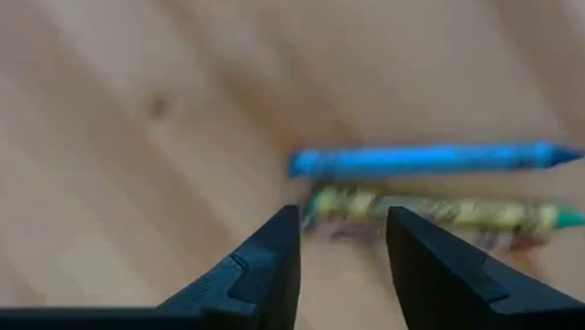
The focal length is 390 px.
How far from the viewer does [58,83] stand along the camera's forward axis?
0.140 meters

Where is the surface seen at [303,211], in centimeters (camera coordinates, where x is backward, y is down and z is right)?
(-14.4, 1.7, 0.4)

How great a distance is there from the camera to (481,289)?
0.061 meters

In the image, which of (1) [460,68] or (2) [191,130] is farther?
(2) [191,130]

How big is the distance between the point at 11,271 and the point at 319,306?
13.2cm

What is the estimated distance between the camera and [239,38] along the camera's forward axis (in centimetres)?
12.5

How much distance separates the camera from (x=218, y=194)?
14.7cm

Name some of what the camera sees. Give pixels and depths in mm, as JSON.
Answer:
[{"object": "blue crayon", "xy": [432, 159], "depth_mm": 124}]

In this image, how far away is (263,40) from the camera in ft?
0.409

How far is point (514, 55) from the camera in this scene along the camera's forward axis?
11.5 centimetres

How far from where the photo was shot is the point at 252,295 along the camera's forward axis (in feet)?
0.199

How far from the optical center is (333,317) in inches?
6.26

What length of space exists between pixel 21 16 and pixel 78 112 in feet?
0.113

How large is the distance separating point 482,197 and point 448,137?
25 millimetres

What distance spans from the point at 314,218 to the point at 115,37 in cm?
9.1

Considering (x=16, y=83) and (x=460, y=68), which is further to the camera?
(x=16, y=83)

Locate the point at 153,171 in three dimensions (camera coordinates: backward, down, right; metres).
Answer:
(-0.147, 0.002, -0.051)
